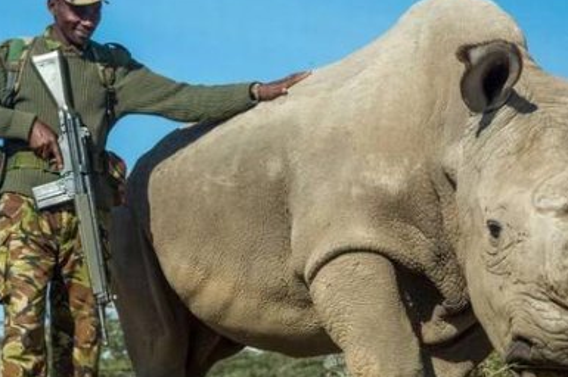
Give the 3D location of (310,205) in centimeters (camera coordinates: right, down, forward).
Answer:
(14, 9, 799)

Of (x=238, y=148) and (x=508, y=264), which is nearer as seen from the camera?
(x=508, y=264)

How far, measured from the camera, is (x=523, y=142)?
694 centimetres

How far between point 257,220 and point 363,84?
1.02 metres

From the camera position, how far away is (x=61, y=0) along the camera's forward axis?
8.22 metres

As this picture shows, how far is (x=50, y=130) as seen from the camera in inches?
315

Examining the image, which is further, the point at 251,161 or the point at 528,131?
the point at 251,161

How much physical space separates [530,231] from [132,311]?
3.57 meters

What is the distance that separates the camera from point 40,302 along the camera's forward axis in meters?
7.86

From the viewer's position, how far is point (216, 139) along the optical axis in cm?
901

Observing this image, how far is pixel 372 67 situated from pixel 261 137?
80 centimetres

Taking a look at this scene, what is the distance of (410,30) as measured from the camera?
8.31 m

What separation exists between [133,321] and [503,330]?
10.9 feet

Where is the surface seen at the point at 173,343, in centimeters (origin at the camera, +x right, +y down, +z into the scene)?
(-70, 99, 949)

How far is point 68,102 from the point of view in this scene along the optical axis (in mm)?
8069

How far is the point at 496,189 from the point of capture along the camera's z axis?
22.8ft

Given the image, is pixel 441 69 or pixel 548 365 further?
pixel 441 69

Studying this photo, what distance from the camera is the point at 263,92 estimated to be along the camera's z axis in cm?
876

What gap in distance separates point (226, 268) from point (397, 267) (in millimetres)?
1347

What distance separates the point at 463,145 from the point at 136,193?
269 cm

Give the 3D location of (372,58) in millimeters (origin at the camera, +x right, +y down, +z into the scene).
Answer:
(501, -739, 8477)
